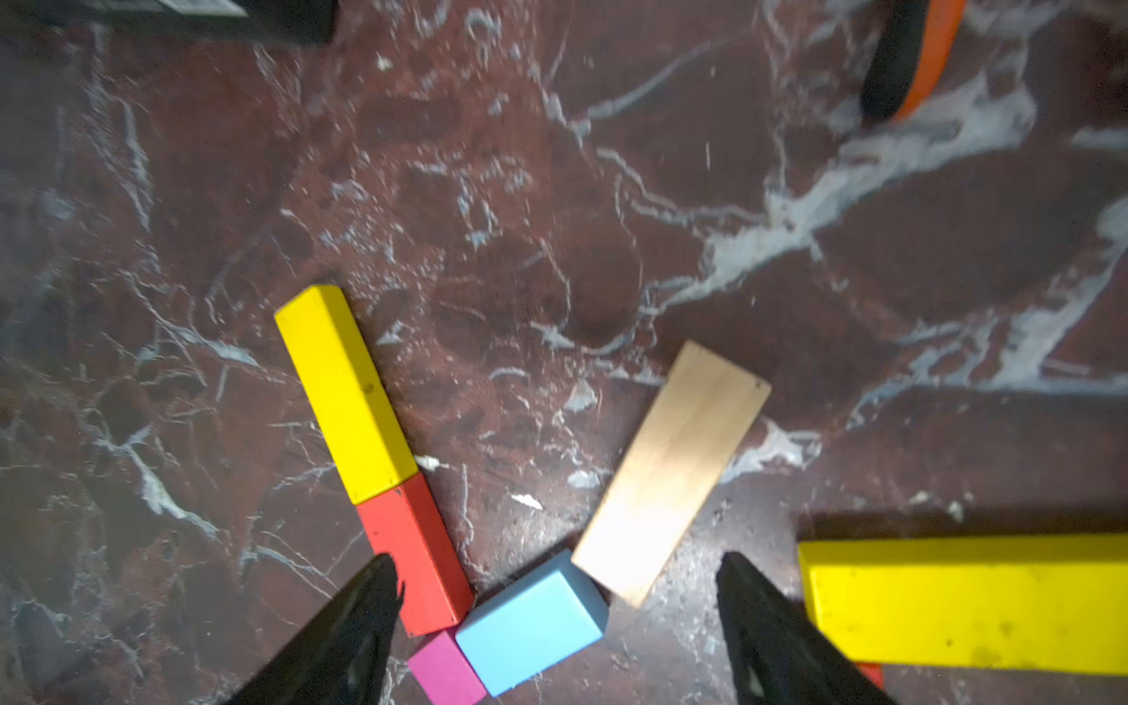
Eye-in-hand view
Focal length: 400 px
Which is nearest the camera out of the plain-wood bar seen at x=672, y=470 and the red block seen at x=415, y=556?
The plain-wood bar sits closer.

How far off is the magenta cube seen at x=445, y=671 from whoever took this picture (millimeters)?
I'd estimate 172 mm.

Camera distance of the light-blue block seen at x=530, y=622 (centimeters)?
15.8 cm from the camera.

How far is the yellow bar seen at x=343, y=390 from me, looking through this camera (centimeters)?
Depth: 17.6 cm.

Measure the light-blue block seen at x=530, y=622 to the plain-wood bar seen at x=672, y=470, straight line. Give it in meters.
I get 0.083 m.

